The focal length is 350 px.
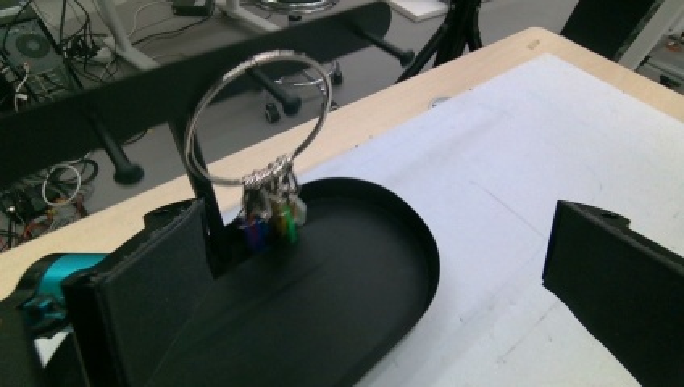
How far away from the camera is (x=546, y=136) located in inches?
16.98

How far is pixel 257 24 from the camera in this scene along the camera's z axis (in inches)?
69.48

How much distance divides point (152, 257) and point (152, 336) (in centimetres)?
1.5

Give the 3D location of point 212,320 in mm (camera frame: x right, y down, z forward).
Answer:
(-99, 96, 265)

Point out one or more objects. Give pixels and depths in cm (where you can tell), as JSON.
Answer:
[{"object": "black stand", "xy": [205, 210]}, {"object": "tags", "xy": [270, 221], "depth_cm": 28.5}]

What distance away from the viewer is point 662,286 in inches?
2.54

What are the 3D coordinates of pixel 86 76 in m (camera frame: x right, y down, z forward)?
(-1.070, -0.490, 1.452)

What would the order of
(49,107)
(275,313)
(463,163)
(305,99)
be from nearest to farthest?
1. (49,107)
2. (275,313)
3. (463,163)
4. (305,99)

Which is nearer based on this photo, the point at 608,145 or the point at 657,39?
the point at 608,145

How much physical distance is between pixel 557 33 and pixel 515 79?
1941 mm

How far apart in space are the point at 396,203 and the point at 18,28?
1.43 meters

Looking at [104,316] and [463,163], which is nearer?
[104,316]

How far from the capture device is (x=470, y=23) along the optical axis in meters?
1.35

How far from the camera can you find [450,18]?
1.35 metres

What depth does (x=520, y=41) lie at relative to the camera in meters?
0.62

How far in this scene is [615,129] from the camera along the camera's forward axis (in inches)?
17.66

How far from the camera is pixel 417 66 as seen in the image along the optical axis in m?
1.43

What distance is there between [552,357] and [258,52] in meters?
0.30
